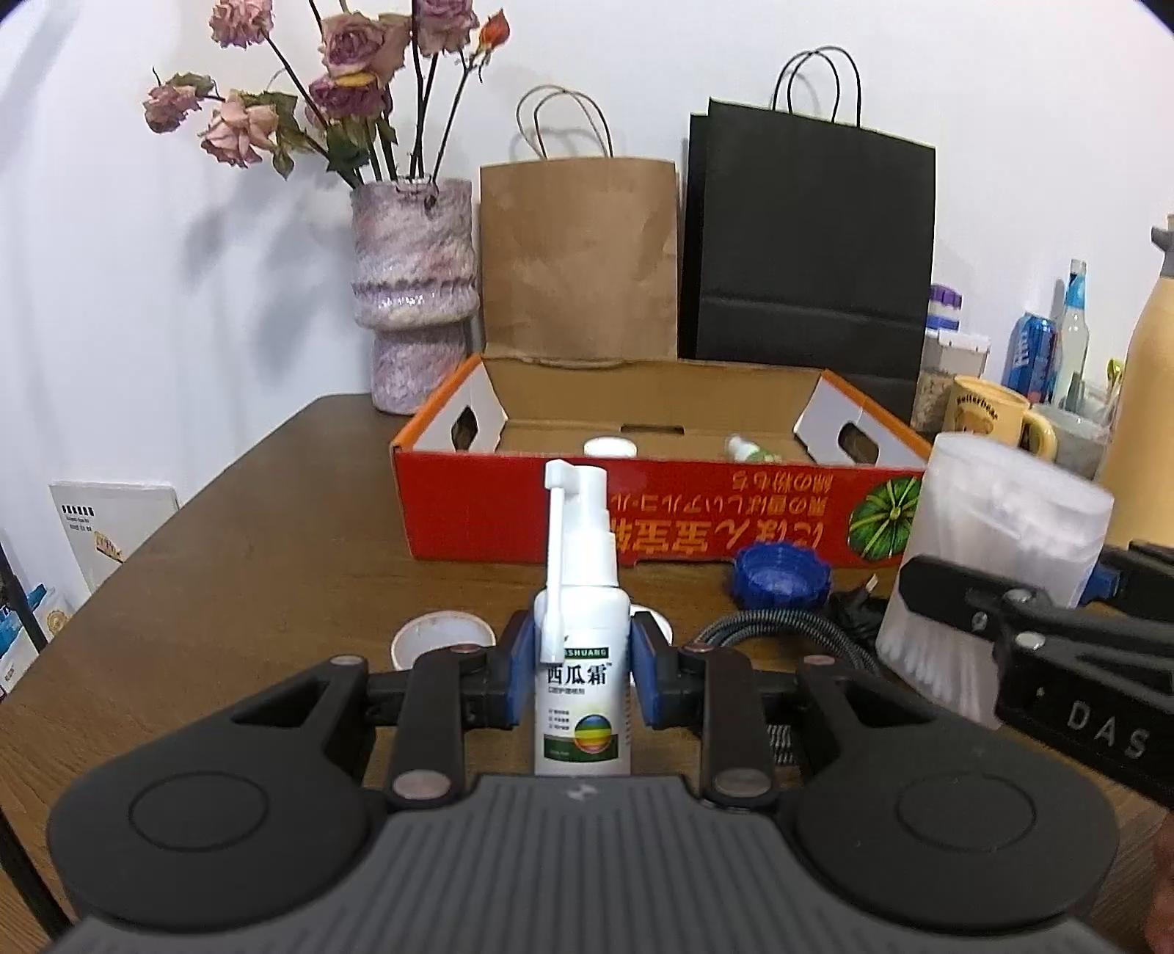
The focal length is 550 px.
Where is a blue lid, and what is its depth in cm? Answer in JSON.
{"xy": [772, 574], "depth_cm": 28.3}
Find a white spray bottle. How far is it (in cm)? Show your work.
Location: (580, 610)
Opposite edges: (535, 617), (629, 617)
Size in pixels = 629 - 535 = 94 px
Real size: about 2.5 cm
Distance = focal length * real size / size in pixels = 550 * 2.5 / 94 = 14.6 cm
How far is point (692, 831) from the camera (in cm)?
5.1
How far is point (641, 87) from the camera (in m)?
0.49
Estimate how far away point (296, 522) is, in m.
0.35
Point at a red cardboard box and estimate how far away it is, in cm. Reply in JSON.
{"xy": [470, 459], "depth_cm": 28.1}
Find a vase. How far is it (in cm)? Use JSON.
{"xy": [413, 282], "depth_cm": 47.5}
